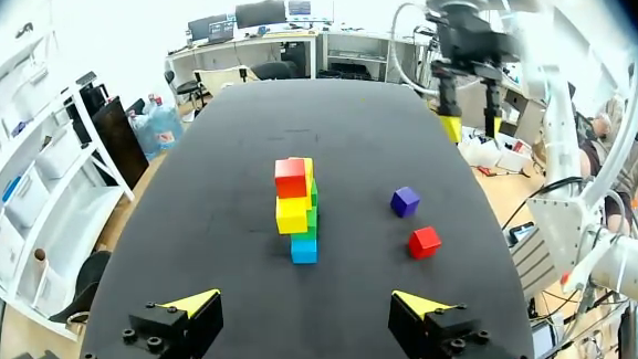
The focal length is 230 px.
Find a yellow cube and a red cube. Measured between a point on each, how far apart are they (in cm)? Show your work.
Yellow cube: at (290, 214), depth ≈ 23.1 cm
Red cube: at (290, 170), depth ≈ 22.9 cm
Difference across the image ≈ 4.4 cm
Depth difference = 23.1 − 22.9 = 0.2 cm
Straight-line distance = √(difference across the image² + depth difference²) = √(4.4² + 0.2²) = 4.4 cm
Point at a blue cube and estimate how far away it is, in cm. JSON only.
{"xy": [305, 253], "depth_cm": 27.6}
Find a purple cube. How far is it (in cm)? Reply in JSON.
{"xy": [406, 201], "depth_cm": 31.4}
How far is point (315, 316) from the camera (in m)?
0.25
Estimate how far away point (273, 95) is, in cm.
64.6
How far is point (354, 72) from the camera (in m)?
2.40
